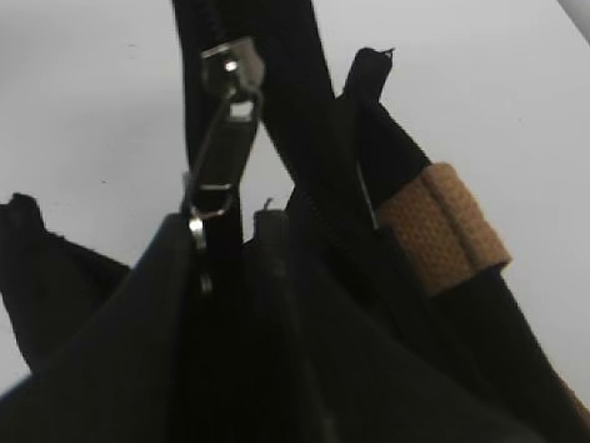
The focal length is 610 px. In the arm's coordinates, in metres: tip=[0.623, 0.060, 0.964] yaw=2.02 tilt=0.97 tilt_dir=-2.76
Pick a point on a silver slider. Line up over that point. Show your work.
Silver slider: at (233, 64)
Where the gripper would land: (227, 265)
Error right in the picture ~ -0.004 m
Error up in the picture ~ 0.020 m
Picture right, in the arm's axes = (cos(yaw), sin(yaw)) = (cos(2.02), sin(2.02)) = (-0.434, 0.901)
Picture up, in the arm's axes = (-sin(yaw), cos(yaw)) = (-0.901, -0.434)
Move = error right * picture right + error up * picture up = -0.004 * (-0.434, 0.901) + 0.020 * (-0.901, -0.434) = (-0.016, -0.012) m
Target = tip + move = (0.623, 0.060) + (-0.016, -0.012) = (0.607, 0.048) m
Distance to move = sqrt((-0.016)**2 + (-0.012)**2) = 0.02000 m
Already lined up (within 0.02 m)? 0.02000 >= 0.02, so no
